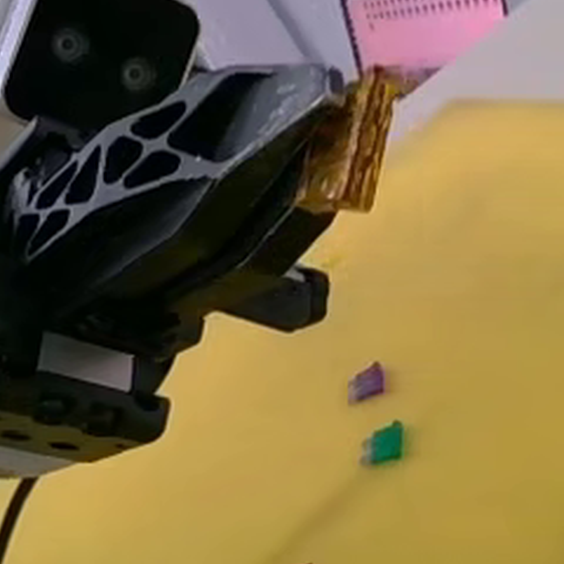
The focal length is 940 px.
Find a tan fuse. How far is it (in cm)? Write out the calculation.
Pixel: (356, 144)
Endpoints: (326, 213), (381, 67)
Apparent span = √((381 - 326)² + (213 - 67)²) = 156 px
Real span ≈ 1.9 cm
Distance = focal length × real span / apparent span = 940 × 1.9 / 156 = 11.4 cm
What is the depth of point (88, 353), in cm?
16.5
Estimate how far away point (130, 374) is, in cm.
16.8
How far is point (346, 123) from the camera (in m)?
0.117
